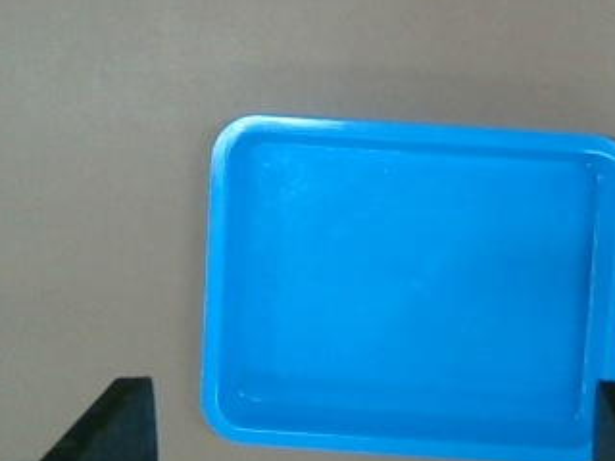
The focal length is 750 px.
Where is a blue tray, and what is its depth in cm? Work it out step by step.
Location: (418, 285)
Edge pixels: (407, 453), (427, 126)
Size in the image = sqrt((427 - 407)^2 + (453 - 126)^2) = 328 px
Real size: about 26.2 cm
Depth = focal length * real size / size in the image = 750 * 26.2 / 328 = 59.9 cm
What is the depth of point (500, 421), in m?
0.611
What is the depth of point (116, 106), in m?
0.609
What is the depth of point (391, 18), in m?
0.605
